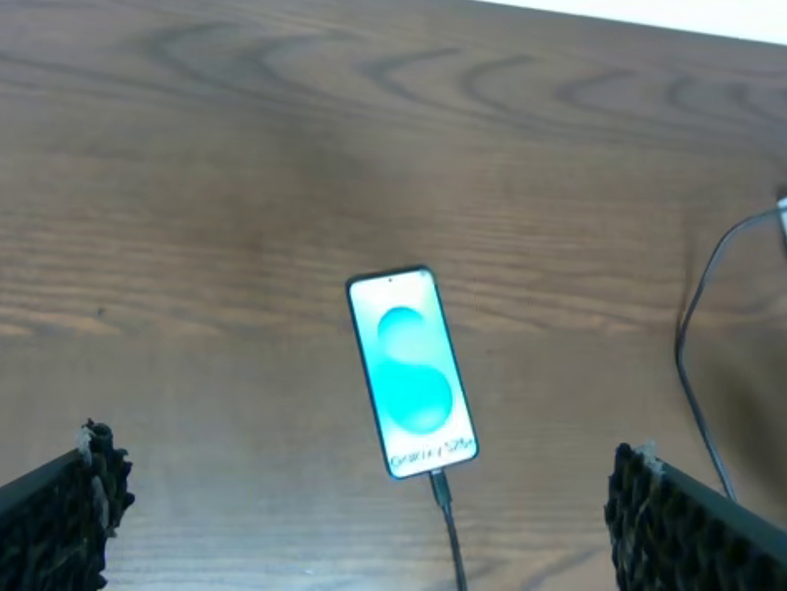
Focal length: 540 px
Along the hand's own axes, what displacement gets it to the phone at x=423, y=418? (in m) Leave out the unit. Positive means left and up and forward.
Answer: -0.041, -0.200, 0.262
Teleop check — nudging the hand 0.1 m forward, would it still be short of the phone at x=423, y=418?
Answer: Yes.
